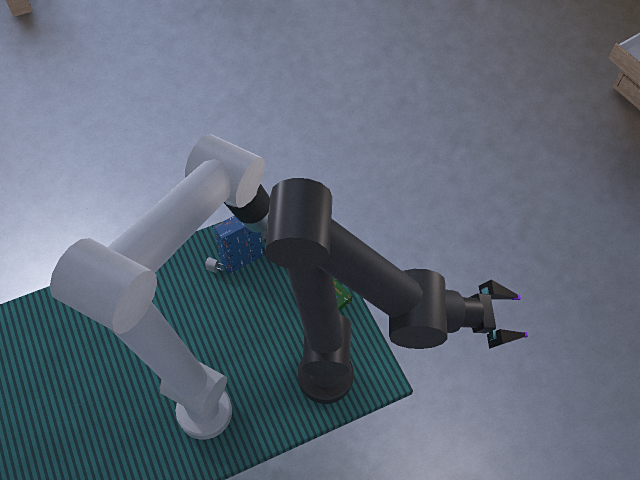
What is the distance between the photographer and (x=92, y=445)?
153.2cm

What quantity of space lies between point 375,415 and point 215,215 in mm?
970

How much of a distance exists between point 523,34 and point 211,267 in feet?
7.245

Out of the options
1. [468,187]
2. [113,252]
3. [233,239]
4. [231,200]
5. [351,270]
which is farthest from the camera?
[468,187]

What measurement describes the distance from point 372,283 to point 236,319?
2.137ft

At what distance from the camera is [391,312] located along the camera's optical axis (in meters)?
1.146

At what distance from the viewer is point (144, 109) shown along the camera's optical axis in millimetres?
3053

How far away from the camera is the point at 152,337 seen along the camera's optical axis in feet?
3.435

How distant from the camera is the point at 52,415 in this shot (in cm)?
156.4

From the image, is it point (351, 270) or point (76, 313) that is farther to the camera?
point (76, 313)

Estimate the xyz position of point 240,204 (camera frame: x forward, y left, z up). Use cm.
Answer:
(117.4, 12.8, 5.7)

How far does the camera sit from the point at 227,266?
5.607 ft

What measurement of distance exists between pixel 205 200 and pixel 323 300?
0.898ft

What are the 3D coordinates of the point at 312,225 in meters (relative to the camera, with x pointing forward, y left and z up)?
(1.018, 0.010, 0.020)

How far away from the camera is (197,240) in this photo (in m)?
1.790

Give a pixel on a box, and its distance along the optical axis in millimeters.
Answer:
[237,244], 1657 millimeters

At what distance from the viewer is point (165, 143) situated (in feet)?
9.721

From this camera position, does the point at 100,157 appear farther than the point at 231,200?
Yes
